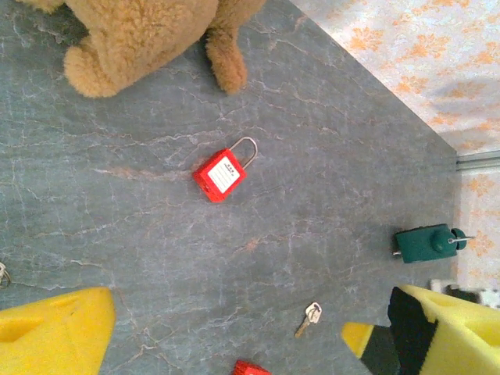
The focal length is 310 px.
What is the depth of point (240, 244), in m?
0.352
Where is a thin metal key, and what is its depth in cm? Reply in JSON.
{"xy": [313, 312], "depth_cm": 41.3}
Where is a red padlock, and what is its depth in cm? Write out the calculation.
Location: (217, 177)
Edges: (216, 153), (241, 180)
Size in the image = sqrt((241 - 216)**2 + (180 - 153)**2) = 37 px
True size ~ 3.9 cm
Depth = focal length * true size / size in the image = 310 * 3.9 / 37 = 32.7 cm
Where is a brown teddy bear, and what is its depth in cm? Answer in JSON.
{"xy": [136, 35], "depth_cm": 19.1}
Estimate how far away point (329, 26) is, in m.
0.463
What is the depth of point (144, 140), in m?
0.296
